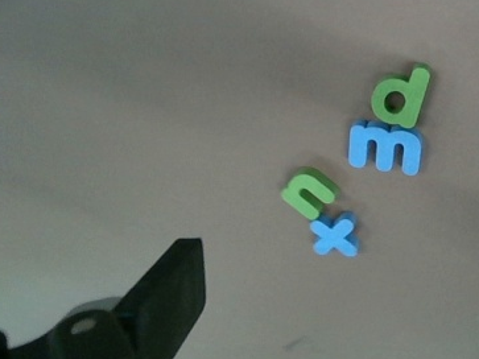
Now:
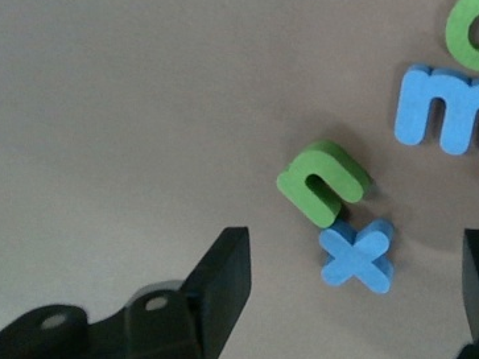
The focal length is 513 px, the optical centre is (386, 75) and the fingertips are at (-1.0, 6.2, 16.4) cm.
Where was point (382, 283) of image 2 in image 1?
[351, 250]
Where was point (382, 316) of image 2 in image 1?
[354, 270]
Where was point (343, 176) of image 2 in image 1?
[322, 188]
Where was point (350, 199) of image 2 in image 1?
[327, 202]
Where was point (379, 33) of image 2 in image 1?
[334, 103]
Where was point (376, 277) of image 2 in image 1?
[348, 247]
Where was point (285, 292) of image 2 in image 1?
[292, 261]
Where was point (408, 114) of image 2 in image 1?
[355, 150]
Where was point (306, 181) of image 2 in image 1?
[299, 193]
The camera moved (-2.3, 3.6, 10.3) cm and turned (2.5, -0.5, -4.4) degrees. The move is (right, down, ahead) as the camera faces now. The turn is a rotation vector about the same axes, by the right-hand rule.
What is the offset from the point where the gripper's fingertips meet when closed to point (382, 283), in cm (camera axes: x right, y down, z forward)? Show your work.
In image 1: (351, 250)
Lens distortion: small
With the camera's turn undone = (351, 250) rotated by (-2.5, 0.5, 4.4) degrees = (341, 272)
Parallax in x = 341 - 382 = -41 px
Pixels from centre = 341 - 386 = -45 px
Depth = (focal length * move right - pixels from centre * move ahead) / parallax = (513 * (-2.3) - (-45) * 10.3) / (-41) = (-1179.9 - (-463.5)) / (-41) = -716.4 / (-41) = 17.5 cm
Right of the camera = (x - centre x) * depth / focal length = (382 - 386) * 17.5 / 513 = -0.1 cm
Down from the camera = (y - centre y) * depth / focal length = (283 - 75) * 17.5 / 513 = 7.1 cm
From the fingertips = (right, down, depth) - fingertips = (-0.1, 7.1, 17.5) - (-1.0, 6.2, 16.4) = (0.9, 0.9, 1.1) cm
Would the fingertips close on that exact spot? maybe
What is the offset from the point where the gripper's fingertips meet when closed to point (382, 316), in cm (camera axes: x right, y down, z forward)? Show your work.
In image 1: (354, 270)
Lens distortion: small
With the camera's turn undone = (354, 270) rotated by (-2.5, 0.5, 4.4) degrees = (342, 293)
Parallax in x = 342 - 382 = -40 px
Pixels from centre = 342 - 386 = -44 px
Depth = (focal length * move right - pixels from centre * move ahead) / parallax = (513 * (-2.3) - (-44) * 10.3) / (-40) = (-1179.9 - (-453.2)) / (-40) = -726.7 / (-40) = 18.2 cm
Right of the camera = (x - centre x) * depth / focal length = (382 - 386) * 18.2 / 513 = -0.1 cm
Down from the camera = (y - centre y) * depth / focal length = (316 - 75) * 18.2 / 513 = 8.6 cm
From the fingertips = (right, down, depth) - fingertips = (-0.1, 8.6, 18.2) - (-1.0, 6.2, 16.4) = (0.9, 2.4, 1.8) cm
Would the fingertips close on that exact spot? no
